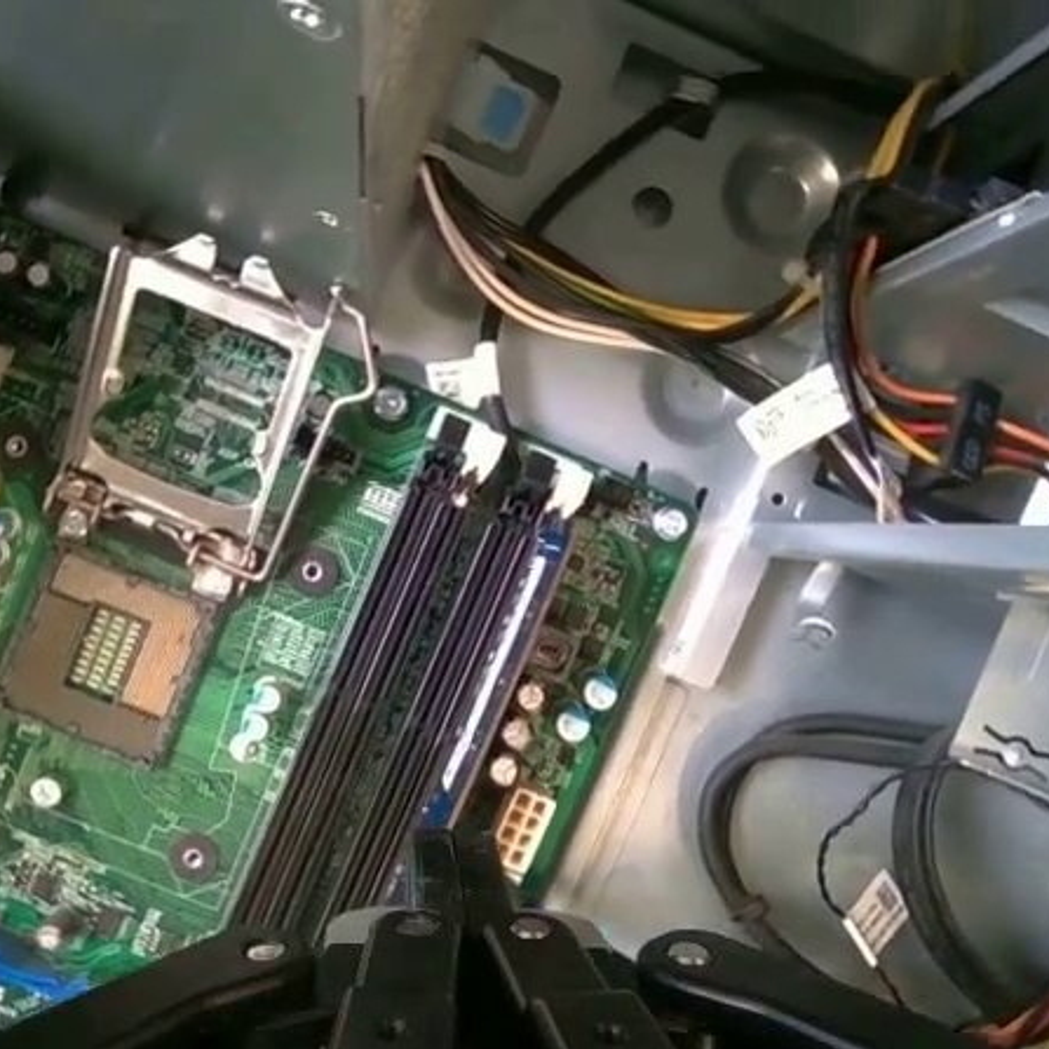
* **line length the ram located at (503, 646) to the CPU socket located at (118, 646) (centimeters):** 9
